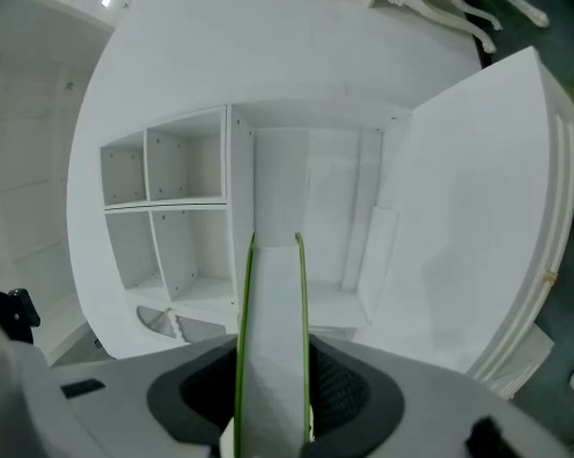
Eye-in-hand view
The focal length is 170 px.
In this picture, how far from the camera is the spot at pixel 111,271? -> 85.3 centimetres
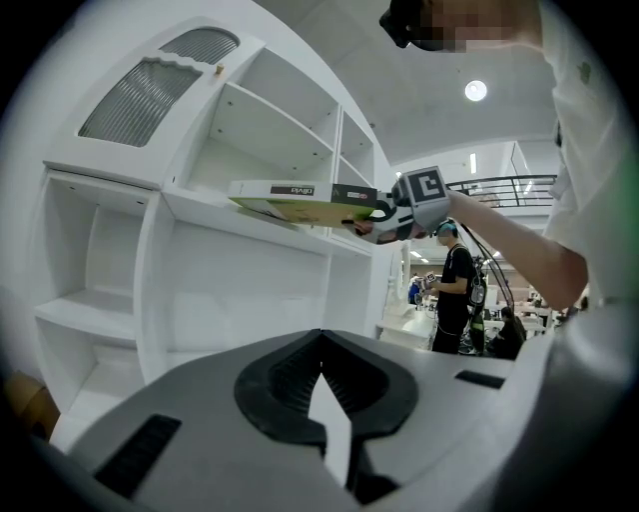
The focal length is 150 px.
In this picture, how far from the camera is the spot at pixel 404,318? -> 131.5 centimetres
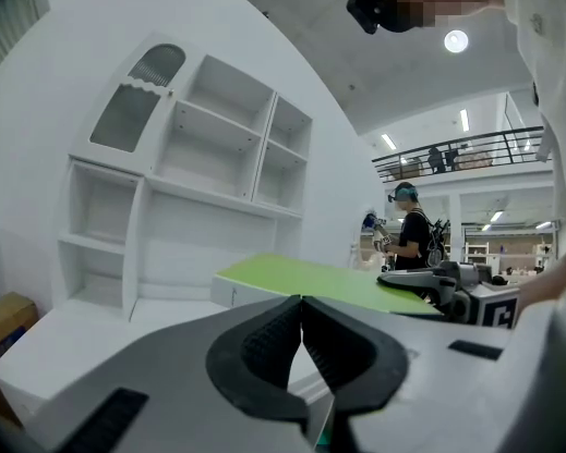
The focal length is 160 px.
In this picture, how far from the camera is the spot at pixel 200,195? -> 63.5 centimetres
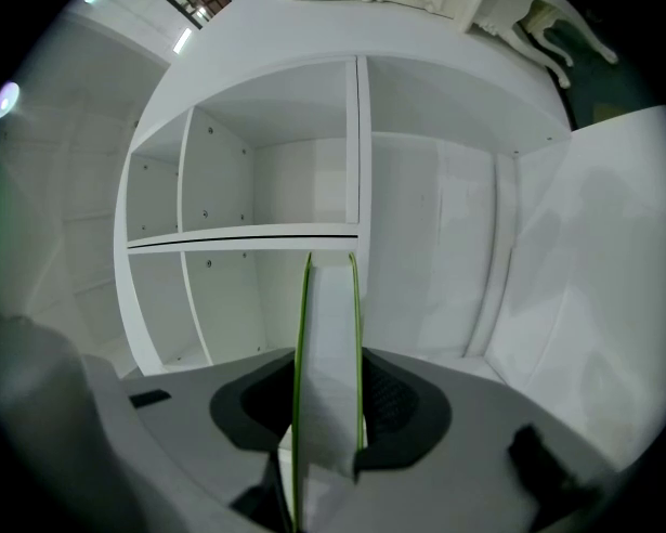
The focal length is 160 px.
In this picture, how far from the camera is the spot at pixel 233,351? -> 36.2 centimetres
